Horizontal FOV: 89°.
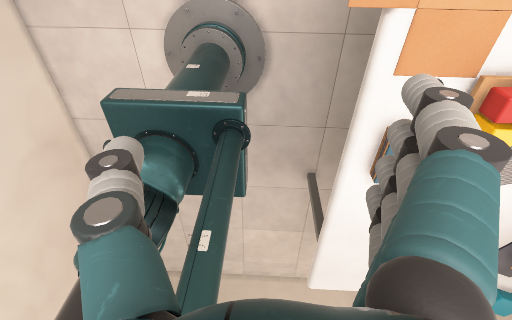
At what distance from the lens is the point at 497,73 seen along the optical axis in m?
0.566

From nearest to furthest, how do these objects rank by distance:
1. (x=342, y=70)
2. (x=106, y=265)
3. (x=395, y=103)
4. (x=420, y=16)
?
(x=106, y=265) < (x=420, y=16) < (x=395, y=103) < (x=342, y=70)

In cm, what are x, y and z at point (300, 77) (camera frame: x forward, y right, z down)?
(132.4, 22.7, -42.0)

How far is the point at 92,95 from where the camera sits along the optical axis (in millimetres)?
1442

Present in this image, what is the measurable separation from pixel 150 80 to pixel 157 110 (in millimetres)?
927

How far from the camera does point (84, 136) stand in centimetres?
162.2

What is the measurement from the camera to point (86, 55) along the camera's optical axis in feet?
4.278

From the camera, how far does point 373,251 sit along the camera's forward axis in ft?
0.418

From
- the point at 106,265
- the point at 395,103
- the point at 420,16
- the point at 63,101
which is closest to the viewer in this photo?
the point at 106,265

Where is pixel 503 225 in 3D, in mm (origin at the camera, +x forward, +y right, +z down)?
(879, 837, 222)

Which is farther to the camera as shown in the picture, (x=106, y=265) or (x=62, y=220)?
(x=62, y=220)

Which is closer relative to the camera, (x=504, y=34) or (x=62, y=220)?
(x=504, y=34)

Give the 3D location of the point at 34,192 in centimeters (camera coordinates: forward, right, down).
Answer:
(131.3, -112.0, 16.4)

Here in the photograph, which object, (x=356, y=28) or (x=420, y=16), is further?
(x=356, y=28)

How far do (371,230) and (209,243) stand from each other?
25.6 centimetres

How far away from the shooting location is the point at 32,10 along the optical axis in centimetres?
118.6

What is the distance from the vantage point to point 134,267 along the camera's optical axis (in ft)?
0.257

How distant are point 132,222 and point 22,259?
166.1 centimetres

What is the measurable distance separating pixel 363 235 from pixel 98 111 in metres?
1.524

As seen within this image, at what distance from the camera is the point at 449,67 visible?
55.9cm

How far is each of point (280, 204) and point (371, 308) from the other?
75.67 inches

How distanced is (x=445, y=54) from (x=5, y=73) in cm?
162.4

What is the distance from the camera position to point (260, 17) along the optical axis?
3.809 feet
